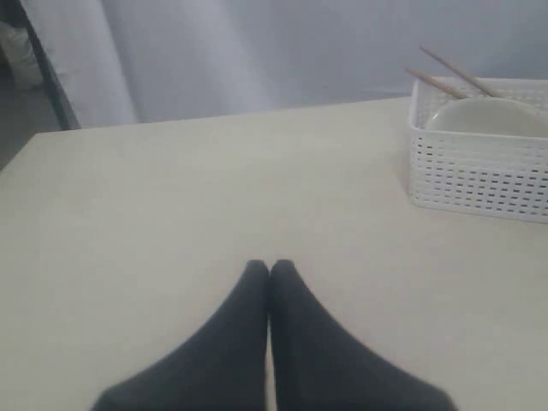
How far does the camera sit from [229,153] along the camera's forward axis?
60.2cm

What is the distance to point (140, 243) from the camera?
453mm

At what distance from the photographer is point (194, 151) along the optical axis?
61.6 cm

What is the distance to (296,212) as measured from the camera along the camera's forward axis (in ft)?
1.55

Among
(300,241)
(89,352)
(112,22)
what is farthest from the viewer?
(112,22)

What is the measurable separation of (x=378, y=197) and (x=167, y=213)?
0.25m

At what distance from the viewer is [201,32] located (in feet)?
2.43

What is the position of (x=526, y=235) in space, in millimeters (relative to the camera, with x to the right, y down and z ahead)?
(247, 47, 414)

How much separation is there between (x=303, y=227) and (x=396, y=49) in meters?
0.49

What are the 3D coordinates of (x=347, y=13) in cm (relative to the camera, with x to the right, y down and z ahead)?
(13.2, -30.5, 74.7)

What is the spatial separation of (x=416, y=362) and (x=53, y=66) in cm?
72.1

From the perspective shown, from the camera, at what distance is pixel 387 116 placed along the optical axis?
26.15 inches

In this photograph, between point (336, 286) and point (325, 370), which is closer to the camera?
point (325, 370)

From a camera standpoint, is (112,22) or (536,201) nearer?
(536,201)

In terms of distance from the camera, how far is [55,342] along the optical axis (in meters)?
0.35

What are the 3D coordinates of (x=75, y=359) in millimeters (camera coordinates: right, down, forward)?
(-157, 138, 340)

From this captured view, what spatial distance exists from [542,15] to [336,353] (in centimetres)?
92.2

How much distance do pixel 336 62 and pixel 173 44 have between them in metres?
0.30

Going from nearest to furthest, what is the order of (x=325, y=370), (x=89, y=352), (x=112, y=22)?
(x=325, y=370) → (x=89, y=352) → (x=112, y=22)

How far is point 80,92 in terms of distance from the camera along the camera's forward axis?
0.75 m

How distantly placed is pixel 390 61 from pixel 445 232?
47.0 centimetres

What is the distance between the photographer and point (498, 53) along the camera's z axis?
2.656 ft
